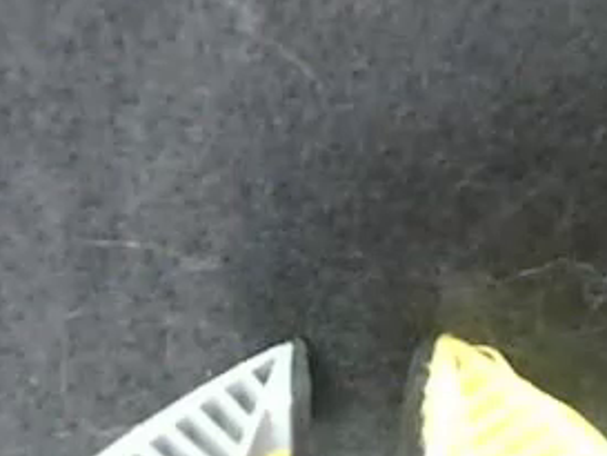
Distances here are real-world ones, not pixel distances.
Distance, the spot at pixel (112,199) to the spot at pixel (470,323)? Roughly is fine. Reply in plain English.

Approximately 5 cm.

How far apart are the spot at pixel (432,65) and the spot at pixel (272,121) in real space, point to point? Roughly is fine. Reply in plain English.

About 2 cm, straight-line.

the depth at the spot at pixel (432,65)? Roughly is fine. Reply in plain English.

It's 12 cm away.

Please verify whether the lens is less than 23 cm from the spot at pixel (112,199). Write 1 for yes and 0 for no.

1

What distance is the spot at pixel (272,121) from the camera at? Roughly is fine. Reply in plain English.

Close to 12 cm.

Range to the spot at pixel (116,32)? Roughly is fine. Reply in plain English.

The spot at pixel (116,32) sits about 12 cm away.

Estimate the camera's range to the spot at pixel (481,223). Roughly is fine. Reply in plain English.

That's 13 cm.

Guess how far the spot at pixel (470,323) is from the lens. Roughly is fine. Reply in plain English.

Estimated at 13 cm.

